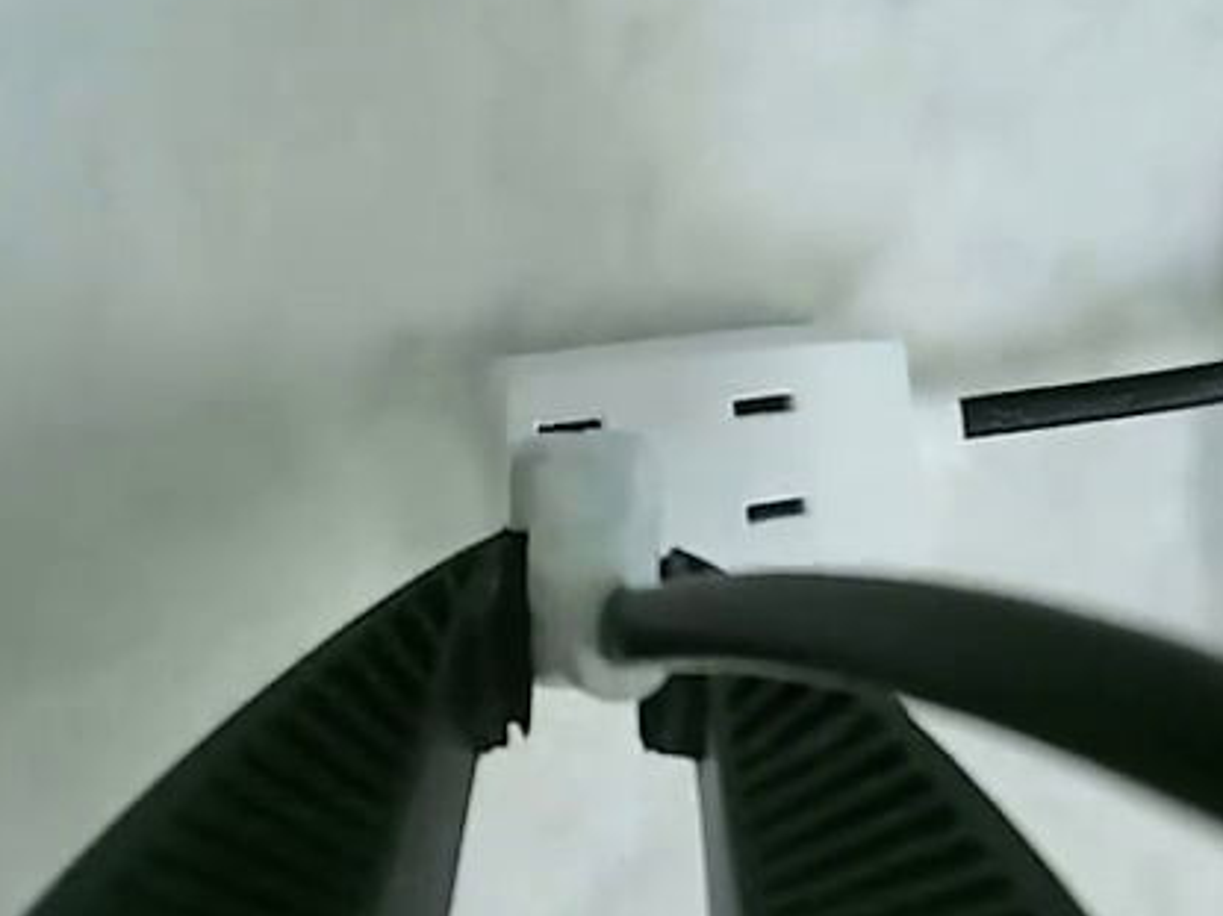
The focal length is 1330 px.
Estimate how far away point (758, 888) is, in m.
0.088
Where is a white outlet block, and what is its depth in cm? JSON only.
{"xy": [832, 458], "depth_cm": 14.7}
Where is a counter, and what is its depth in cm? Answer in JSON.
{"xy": [125, 101], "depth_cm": 15.8}
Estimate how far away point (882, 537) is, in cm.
14.9
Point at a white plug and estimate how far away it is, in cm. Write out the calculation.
Position in the image: (576, 546)
Endpoints: (583, 435), (592, 694)
Span in pixels = √((592 − 583)² + (694 − 435)²) = 259 px
Actual span ≈ 2.3 cm
Distance = focal length × actual span / span in pixels = 1330 × 2.3 / 259 = 11.8 cm
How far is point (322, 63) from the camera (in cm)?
16.1
